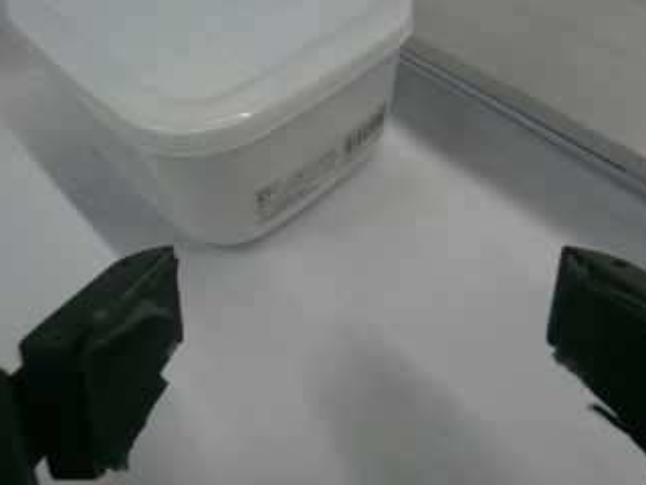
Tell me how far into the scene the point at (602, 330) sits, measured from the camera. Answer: around 7.8 cm
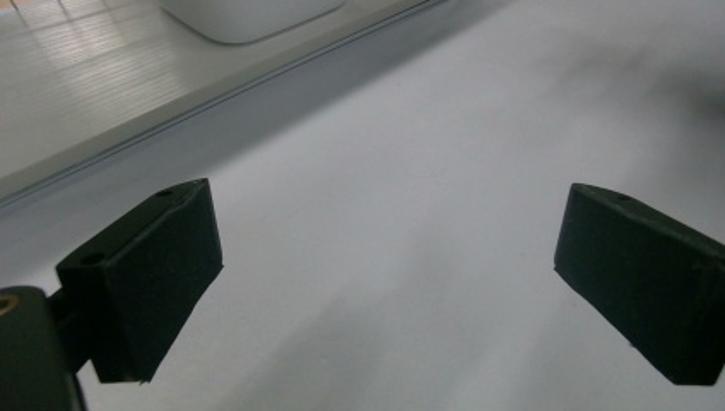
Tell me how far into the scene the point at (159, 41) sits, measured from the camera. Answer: around 23.0 cm
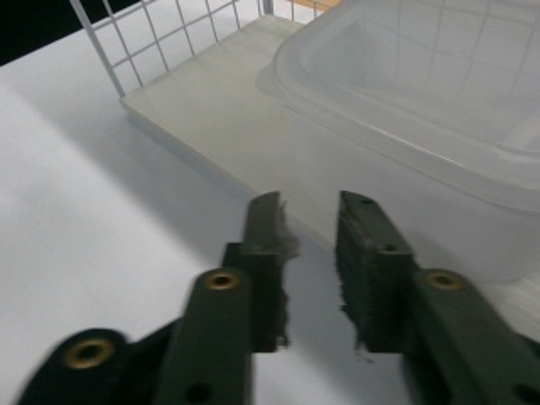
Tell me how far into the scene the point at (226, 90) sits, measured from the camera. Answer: around 25.3 cm
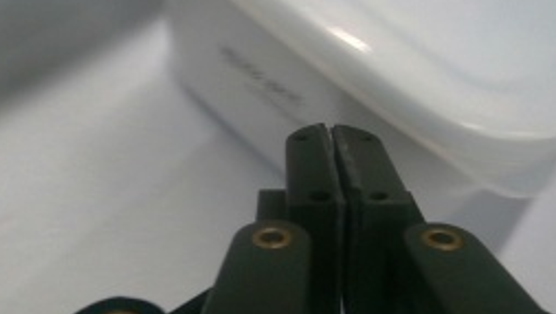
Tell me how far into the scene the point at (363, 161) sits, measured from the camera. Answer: around 9.6 cm
